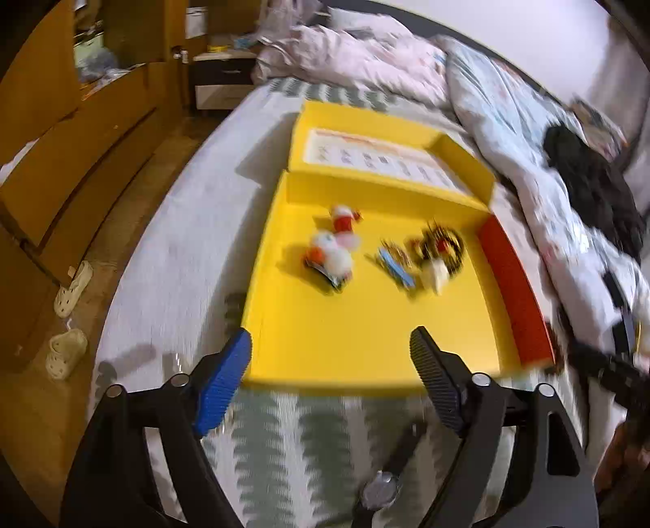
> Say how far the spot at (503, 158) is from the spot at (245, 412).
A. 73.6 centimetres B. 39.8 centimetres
A
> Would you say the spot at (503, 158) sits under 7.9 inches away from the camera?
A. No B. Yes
A
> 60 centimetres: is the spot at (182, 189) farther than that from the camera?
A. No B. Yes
A
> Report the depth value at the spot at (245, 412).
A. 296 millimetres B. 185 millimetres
B
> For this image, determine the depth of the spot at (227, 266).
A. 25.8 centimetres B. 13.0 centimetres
A
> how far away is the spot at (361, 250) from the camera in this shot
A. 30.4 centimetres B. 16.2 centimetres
A
